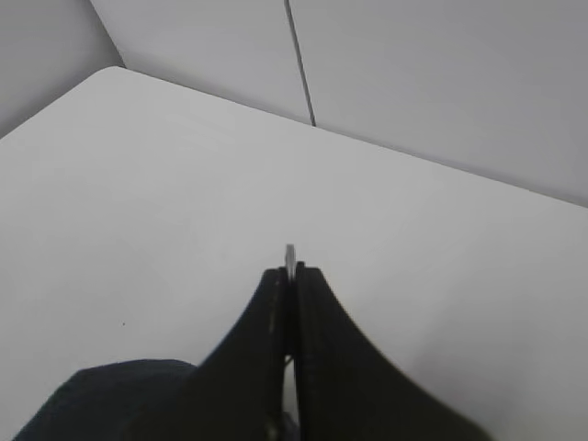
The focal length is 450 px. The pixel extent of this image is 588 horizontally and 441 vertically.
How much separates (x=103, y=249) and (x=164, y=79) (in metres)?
0.331

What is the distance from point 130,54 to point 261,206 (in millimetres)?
413

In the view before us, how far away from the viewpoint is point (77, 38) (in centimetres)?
72.7

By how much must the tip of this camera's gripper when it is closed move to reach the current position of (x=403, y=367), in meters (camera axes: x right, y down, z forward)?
(0.076, 0.088, 0.195)

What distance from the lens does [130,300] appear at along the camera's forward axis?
16.31 inches

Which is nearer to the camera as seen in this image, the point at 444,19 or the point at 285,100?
the point at 444,19

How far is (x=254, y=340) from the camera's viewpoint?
0.269 ft

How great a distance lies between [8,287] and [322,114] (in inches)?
14.81

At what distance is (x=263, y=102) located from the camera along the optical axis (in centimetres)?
57.0

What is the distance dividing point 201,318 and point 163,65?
43.2cm

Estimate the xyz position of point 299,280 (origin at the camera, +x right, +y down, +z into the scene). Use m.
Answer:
(0.001, 0.018, 0.106)

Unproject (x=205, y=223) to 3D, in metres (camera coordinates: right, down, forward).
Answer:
(-0.093, 0.020, 0.460)

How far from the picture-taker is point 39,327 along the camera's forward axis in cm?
41.8

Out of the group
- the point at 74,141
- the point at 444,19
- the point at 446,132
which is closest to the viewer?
the point at 444,19

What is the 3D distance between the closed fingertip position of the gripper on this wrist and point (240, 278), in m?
0.288

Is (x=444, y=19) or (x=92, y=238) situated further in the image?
(x=92, y=238)

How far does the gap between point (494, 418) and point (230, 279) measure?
0.229m

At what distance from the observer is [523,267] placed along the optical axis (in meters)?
0.346

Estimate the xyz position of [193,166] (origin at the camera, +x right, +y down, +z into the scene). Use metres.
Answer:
(-0.121, -0.044, 0.531)

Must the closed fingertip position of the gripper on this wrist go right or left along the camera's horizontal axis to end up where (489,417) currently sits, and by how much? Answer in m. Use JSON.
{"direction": "right", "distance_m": 0.120}

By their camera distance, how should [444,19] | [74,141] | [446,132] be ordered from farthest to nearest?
1. [74,141]
2. [446,132]
3. [444,19]

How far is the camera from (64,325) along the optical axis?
41.3 centimetres

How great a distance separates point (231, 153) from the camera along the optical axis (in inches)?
20.88

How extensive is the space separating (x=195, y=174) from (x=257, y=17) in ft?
0.601

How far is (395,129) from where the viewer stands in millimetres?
453

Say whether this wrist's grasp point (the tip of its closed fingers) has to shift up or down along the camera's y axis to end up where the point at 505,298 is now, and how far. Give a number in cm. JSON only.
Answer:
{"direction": "down", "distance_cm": 4.4}
